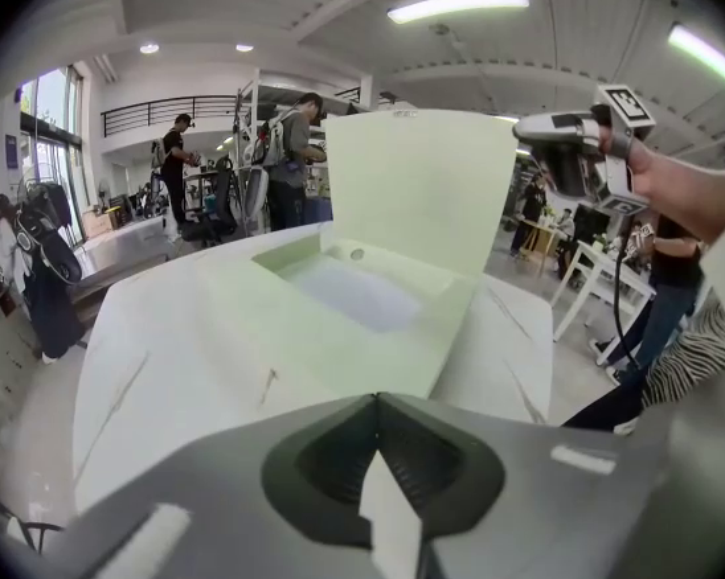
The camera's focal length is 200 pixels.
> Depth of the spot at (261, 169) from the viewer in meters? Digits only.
1.433
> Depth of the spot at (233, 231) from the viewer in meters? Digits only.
2.010
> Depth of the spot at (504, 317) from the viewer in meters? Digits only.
0.282
